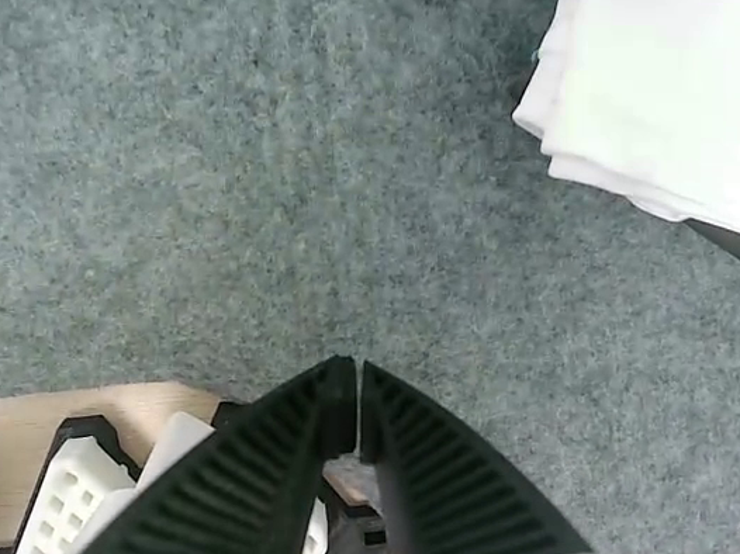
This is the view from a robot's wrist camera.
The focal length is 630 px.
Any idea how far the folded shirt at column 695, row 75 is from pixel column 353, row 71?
distance from the folded shirt at column 695, row 75 to pixel column 353, row 71 is roughly 0.10 meters
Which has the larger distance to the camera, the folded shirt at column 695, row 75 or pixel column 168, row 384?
Comparing how far the folded shirt at column 695, row 75 and pixel column 168, row 384 are from the camera, the farther is pixel column 168, row 384.
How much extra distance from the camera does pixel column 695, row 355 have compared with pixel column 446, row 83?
Along the depth axis, pixel column 695, row 355 lies beyond pixel column 446, row 83 by 0.03 meters.
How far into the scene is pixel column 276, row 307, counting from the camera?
The estimated depth of pixel column 276, row 307 from the camera is 0.21 meters.
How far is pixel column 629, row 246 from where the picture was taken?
Relative to the camera, pixel column 629, row 246 sits at a depth of 0.22 meters.
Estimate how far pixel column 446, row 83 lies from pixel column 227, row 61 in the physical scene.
The distance separating pixel column 227, row 61 and pixel column 446, row 83 is roughly 0.07 meters.
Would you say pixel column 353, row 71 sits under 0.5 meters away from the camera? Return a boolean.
true
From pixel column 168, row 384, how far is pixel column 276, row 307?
From pixel column 168, row 384 to pixel column 276, row 307 it is 0.05 meters.
